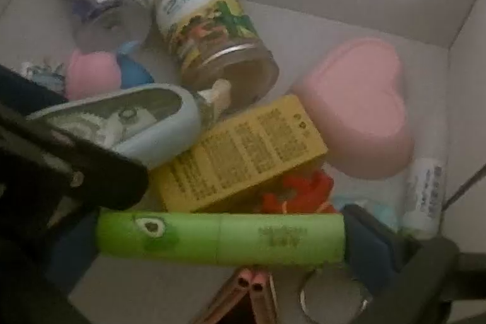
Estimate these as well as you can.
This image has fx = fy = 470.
The actual length of the yellow box at pixel (248, 150) is close to 6.9 cm.
The breadth of the yellow box at pixel (248, 150) is about 3.3 cm.
In the real scene, the green-lidded jar at pixel (213, 40) and the pink heart-shaped box at pixel (353, 102) are separated by 6.9 cm, point to point.
